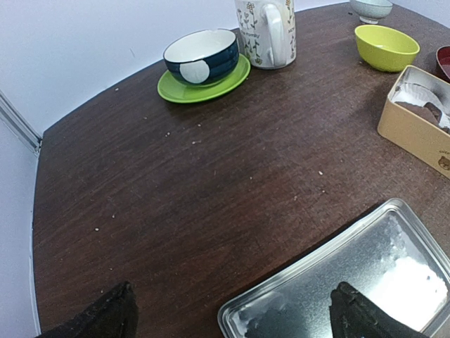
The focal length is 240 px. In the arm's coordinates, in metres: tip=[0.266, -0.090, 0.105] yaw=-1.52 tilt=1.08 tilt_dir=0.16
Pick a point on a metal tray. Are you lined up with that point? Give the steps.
Metal tray: at (387, 255)
Where the gripper would land if lowered straight down: (256, 311)
Gap right in the image: about 0.117 m
Gap up in the image: about 0.032 m
Image right, in the arm's axes = (cos(yaw), sin(yaw)) = (cos(-1.52), sin(-1.52)) = (0.051, -0.999)
Image up, in the arm's axes = (-sin(yaw), cos(yaw)) = (0.999, 0.051)
Move = gap right * image right + gap up * image up = 0.117 * (0.051, -0.999) + 0.032 * (0.999, 0.051) = (0.038, -0.115) m
Target = tip + move = (0.266, -0.090) + (0.038, -0.115) = (0.304, -0.205) m
Length of the move = sqrt(0.038^2 + (-0.115)^2) = 0.121 m
Lined up (within 0.02 m)? 0.121 >= 0.02, so no
